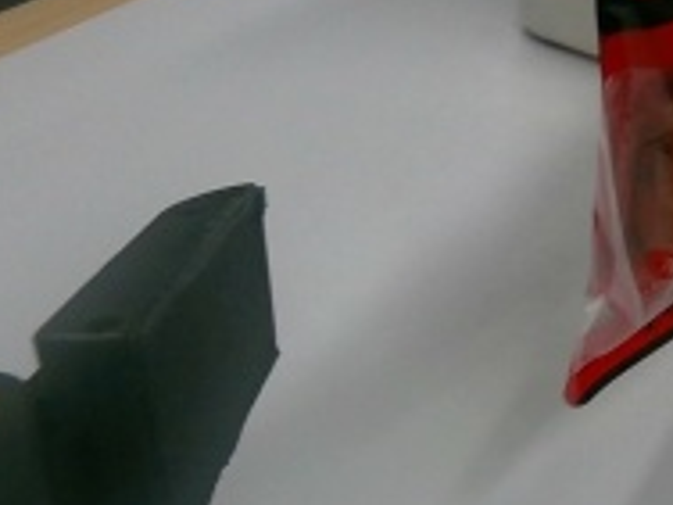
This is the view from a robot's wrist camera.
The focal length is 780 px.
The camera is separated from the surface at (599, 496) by 213 millimetres.
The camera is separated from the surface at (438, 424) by 236 millimetres.
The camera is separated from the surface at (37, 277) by 295 millimetres.
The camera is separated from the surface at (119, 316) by 76 millimetres.
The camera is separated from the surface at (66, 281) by 293 millimetres.
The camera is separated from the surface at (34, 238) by 310 millimetres.
